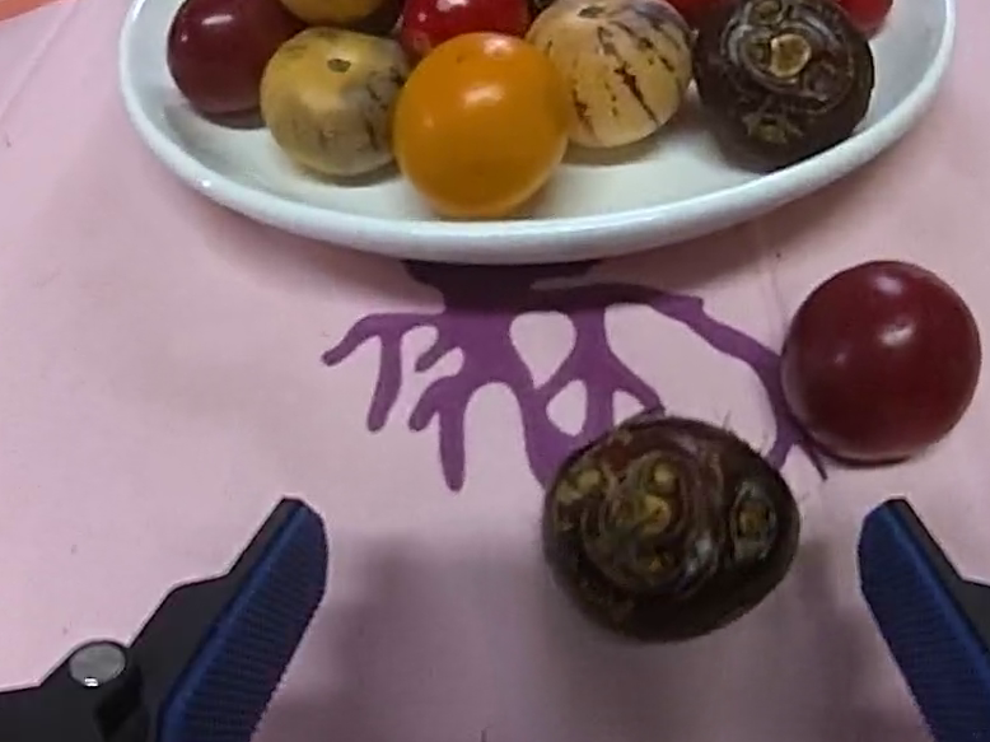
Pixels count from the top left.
Would you mind estimating how wide the dark brown mottled round fruit at (x=671, y=528) is?
Answer: 1.6 in
Looking at this photo, what's the depth of the white oval plate?
Answer: 5.7 in
Let me know the depth of the dark brown mottled round fruit at (x=671, y=528).
Answer: 4.9 in
